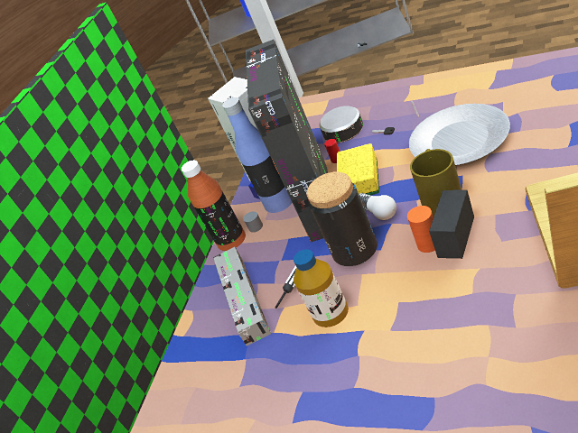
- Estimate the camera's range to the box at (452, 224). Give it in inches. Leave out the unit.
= 40.5
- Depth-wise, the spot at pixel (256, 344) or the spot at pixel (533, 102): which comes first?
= spot at pixel (256, 344)
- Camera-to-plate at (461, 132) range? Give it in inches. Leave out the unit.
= 50.3
